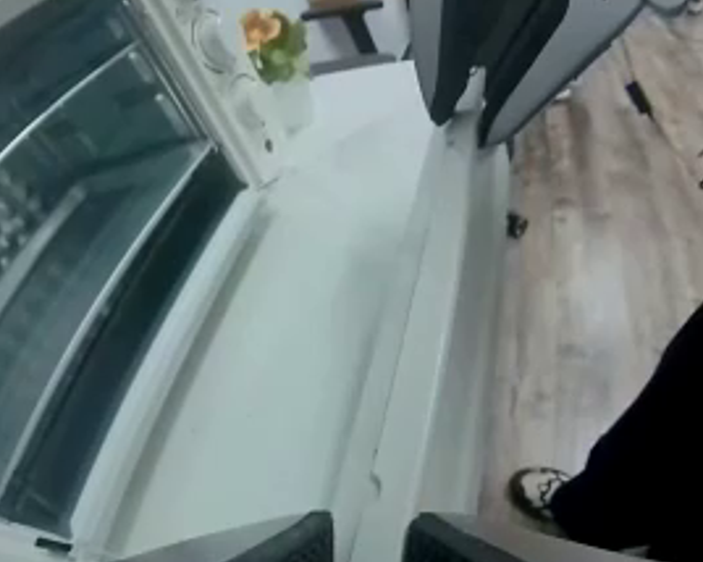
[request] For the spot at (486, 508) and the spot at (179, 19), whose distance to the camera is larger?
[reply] The spot at (486, 508)
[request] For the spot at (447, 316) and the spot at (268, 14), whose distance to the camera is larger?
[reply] The spot at (268, 14)
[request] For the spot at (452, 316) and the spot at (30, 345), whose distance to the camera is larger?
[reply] The spot at (30, 345)
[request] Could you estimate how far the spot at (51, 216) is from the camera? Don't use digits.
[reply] Thirty-seven centimetres
